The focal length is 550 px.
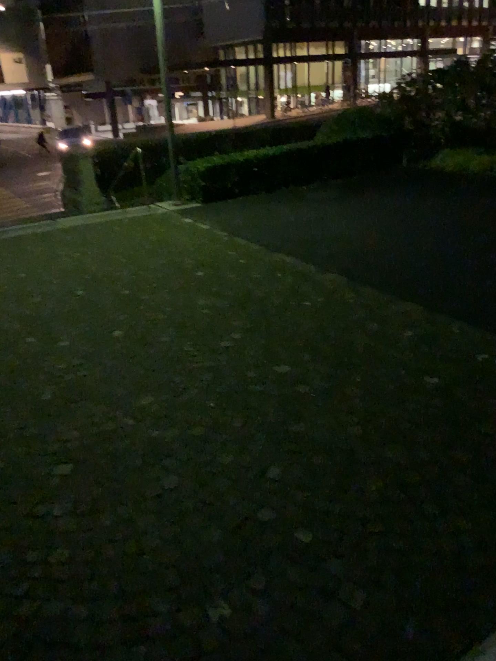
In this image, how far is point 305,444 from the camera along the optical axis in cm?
292

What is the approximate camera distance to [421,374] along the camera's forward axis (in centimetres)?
350

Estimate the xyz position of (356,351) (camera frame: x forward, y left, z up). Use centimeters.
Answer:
(386, -77, -20)

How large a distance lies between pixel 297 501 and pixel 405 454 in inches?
25.0

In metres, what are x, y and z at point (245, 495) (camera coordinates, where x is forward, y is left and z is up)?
(2.58, 0.01, -0.81)

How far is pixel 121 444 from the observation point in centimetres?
304

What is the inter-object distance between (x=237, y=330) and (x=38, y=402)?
1564mm

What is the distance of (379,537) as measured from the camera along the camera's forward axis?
7.51ft

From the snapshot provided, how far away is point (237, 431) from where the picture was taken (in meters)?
3.10

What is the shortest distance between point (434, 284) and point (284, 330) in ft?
5.17

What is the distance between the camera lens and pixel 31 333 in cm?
457

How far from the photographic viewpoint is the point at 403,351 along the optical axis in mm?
3803

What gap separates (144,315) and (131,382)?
1.17 meters

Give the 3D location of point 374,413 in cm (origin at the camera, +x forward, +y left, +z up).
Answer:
(313, -73, -51)

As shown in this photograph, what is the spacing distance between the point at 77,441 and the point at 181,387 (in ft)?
2.52

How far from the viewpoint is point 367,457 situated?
9.09 feet

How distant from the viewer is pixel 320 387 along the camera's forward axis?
11.3ft
